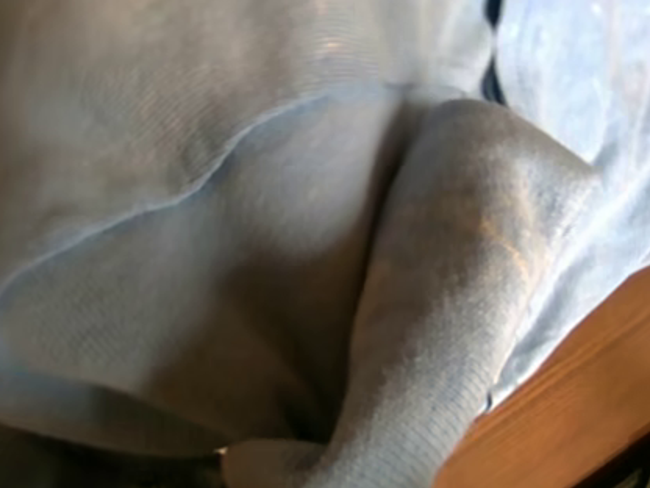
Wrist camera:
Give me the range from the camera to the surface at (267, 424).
4.9 in.

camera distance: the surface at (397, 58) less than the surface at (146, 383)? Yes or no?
No.

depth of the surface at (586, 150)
8.6 in.

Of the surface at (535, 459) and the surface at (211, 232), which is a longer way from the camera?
The surface at (535, 459).

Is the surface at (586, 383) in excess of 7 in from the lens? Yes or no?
Yes.

